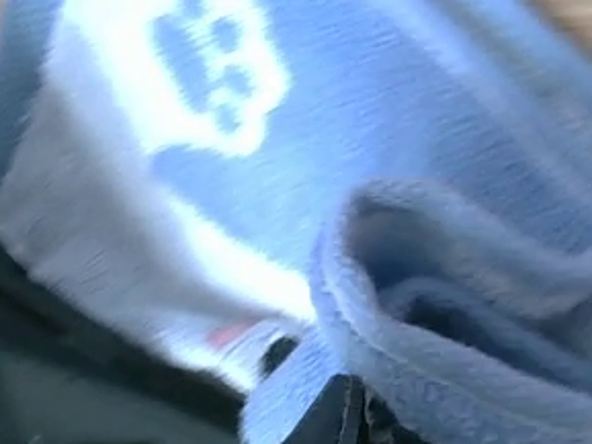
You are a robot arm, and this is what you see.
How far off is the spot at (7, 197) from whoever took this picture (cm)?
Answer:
Approx. 22.1 cm.
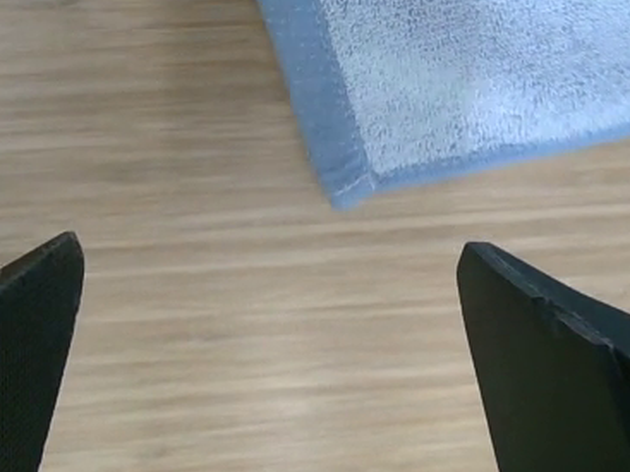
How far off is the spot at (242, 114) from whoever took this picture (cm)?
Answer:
Approx. 18.9 cm.
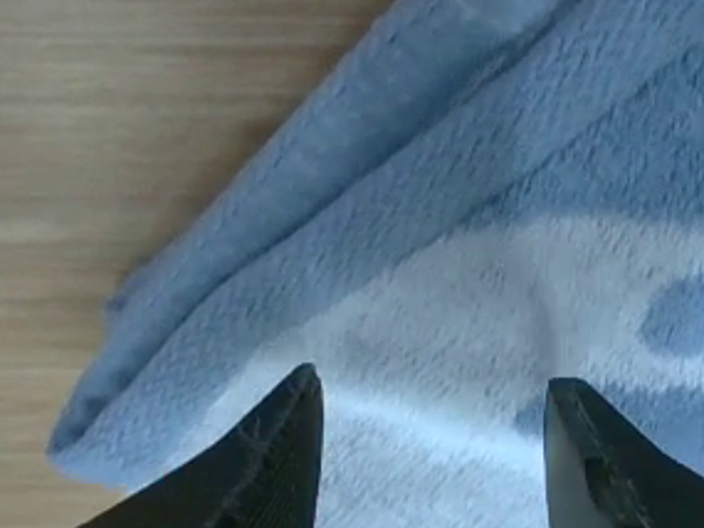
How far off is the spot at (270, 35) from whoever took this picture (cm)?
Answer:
Approx. 13.7 cm.
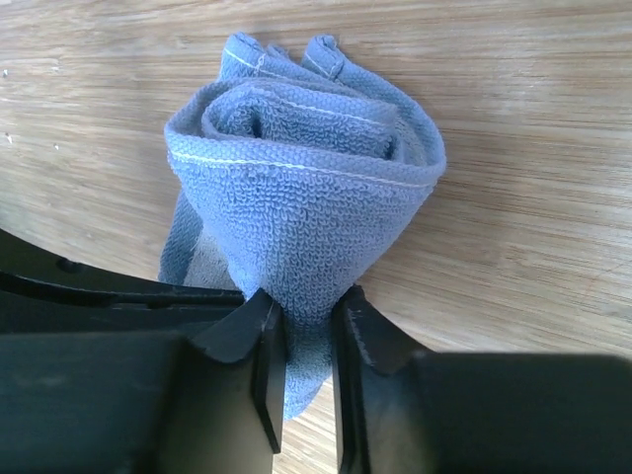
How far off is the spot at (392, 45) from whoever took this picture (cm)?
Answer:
Approx. 12.2 cm.
